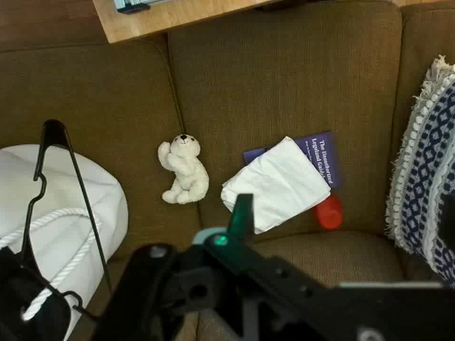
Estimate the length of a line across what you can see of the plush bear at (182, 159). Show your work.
Actual span: about 17.3 cm
Edges: (180, 135), (187, 202)
Apparent span = sqrt((187 - 180)^2 + (202 - 135)^2) = 67 px
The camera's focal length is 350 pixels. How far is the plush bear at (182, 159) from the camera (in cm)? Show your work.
Depth = focal length * actual span / apparent span = 350 * 17.3 / 67 = 90.4 cm
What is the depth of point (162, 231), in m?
0.964
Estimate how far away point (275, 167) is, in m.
0.868
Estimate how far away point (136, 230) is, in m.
0.958
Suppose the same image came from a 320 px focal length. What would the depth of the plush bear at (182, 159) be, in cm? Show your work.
Depth = focal length * actual span / apparent span = 320 * 17.3 / 67 = 82.6 cm
